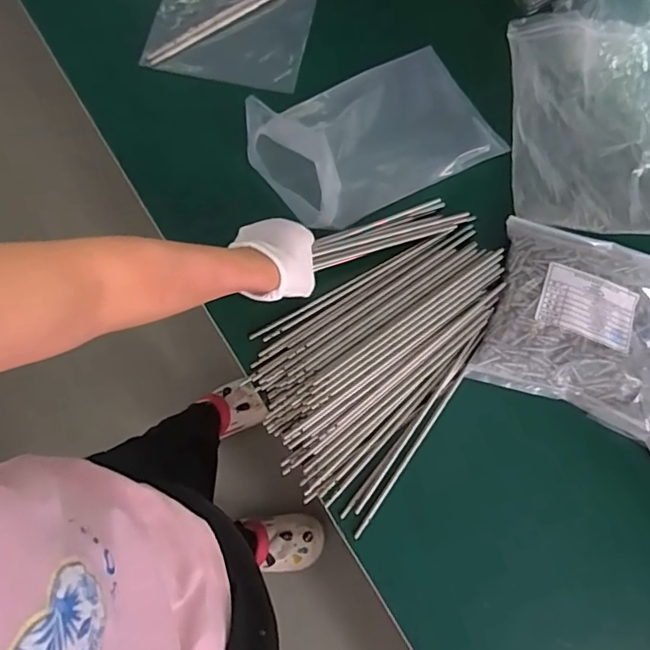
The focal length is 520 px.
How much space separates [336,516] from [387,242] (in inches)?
11.47

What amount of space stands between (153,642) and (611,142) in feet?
2.161

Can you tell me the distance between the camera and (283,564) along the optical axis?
1082mm

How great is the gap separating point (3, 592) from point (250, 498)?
1.056 metres

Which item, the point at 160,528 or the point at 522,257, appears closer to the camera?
the point at 160,528

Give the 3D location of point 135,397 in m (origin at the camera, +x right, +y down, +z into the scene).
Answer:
(-0.393, 0.148, 1.128)

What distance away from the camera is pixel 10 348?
0.278 meters

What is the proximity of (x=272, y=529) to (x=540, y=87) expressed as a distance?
933mm

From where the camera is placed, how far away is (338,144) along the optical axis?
0.617 m

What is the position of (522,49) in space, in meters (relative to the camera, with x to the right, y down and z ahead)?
(0.256, -0.357, 0.638)

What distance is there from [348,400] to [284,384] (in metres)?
0.069

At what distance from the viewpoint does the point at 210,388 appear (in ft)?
3.815

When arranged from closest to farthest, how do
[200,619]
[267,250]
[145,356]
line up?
1. [200,619]
2. [267,250]
3. [145,356]

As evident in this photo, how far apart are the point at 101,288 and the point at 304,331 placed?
268 mm

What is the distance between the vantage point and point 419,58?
0.645 meters

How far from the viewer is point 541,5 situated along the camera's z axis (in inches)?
25.56

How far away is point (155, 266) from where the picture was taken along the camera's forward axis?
1.187ft

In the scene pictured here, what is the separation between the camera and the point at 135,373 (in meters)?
1.128

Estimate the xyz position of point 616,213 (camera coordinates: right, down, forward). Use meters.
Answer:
(0.344, -0.131, 0.582)

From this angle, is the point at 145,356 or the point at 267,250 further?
the point at 145,356

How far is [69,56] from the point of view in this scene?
1462mm

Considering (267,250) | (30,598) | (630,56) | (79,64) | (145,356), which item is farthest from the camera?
(79,64)

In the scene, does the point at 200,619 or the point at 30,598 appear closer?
the point at 30,598
